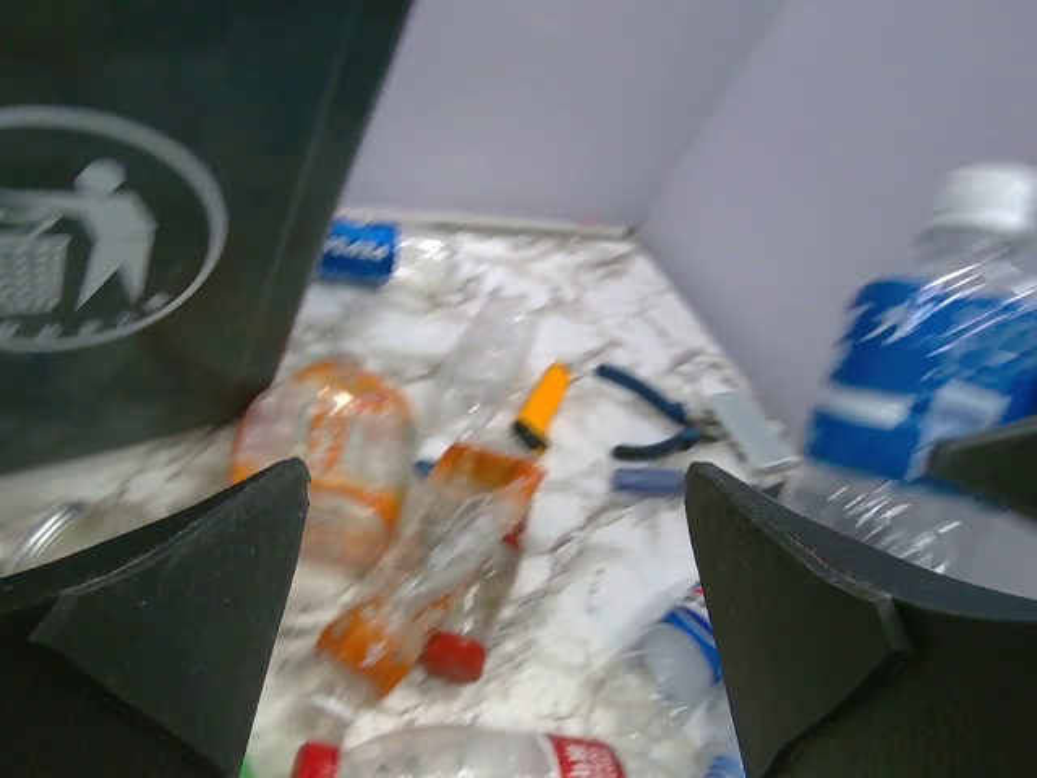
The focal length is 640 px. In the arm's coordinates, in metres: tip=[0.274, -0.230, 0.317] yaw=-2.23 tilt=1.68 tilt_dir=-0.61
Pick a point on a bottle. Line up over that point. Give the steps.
Bottle: pixel (937, 347)
Going straight down, the gripper lands: below the image
Offset right in the image ≈ 0.134 m
Offset up in the image ≈ 0.064 m
Image right, in the arm's axes = (cos(yaw), sin(yaw)) = (cos(-2.23), sin(-2.23)) = (-0.612, -0.790)
Image up, in the arm's axes = (-sin(yaw), cos(yaw)) = (0.790, -0.612)
Move = offset right · image right + offset up · image up = 0.134 · (-0.612, -0.790) + 0.064 · (0.790, -0.612) = (-0.031, -0.145) m
Goal = tip + move = (0.274, -0.230) + (-0.031, -0.145) = (0.243, -0.375) m
Distance to move = √((-0.031)² + (-0.145)²) = 0.148 m
Lined up already (within 0.02 m)? 0.148 ≥ 0.02, so no
